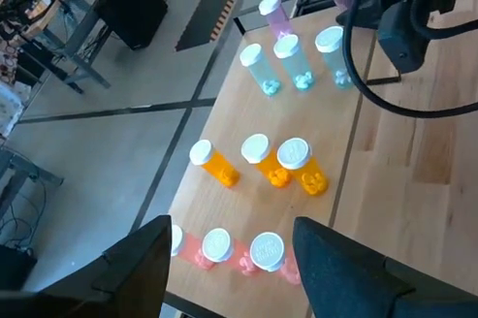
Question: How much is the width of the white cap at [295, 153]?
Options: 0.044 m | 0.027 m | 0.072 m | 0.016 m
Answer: 0.027 m

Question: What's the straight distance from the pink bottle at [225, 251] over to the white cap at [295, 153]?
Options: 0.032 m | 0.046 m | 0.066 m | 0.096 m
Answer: 0.096 m

